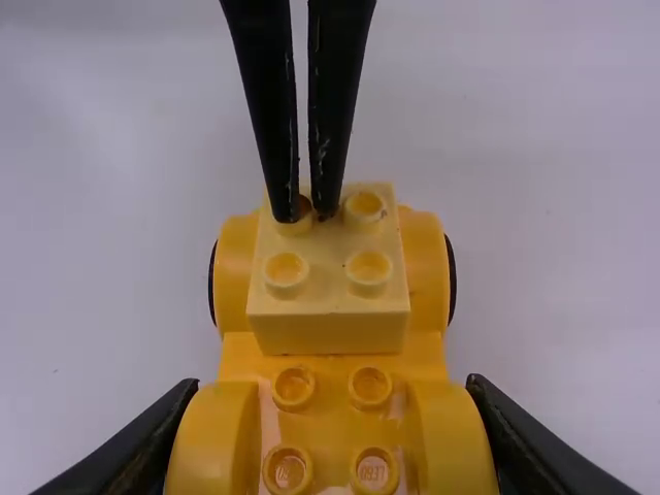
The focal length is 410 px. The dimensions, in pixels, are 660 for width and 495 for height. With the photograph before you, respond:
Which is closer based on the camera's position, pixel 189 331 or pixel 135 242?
pixel 189 331

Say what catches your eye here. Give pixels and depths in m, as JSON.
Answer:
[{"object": "pale block", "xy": [330, 326], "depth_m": 0.081}]

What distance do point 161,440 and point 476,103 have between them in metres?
0.185

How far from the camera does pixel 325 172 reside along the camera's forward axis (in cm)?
7.8

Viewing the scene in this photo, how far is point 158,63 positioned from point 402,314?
0.214 m

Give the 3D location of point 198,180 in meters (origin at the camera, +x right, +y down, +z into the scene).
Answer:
(-0.053, -0.028, 0.161)

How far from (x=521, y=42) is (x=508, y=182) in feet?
0.393

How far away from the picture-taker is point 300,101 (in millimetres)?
194

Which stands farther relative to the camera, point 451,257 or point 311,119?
point 451,257

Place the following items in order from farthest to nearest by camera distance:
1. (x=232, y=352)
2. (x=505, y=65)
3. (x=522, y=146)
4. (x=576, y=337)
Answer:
(x=505, y=65), (x=522, y=146), (x=576, y=337), (x=232, y=352)

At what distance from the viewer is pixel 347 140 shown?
74 mm

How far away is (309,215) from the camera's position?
9.0cm

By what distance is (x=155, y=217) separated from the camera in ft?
0.490

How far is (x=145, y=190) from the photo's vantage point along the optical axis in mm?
159

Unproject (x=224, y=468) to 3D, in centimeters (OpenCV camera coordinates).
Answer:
(-1.8, 3.6, 6.7)

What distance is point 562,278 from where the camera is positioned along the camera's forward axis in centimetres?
12.7

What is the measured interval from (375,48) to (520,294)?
0.165 meters

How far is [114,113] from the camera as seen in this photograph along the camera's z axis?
7.57 inches
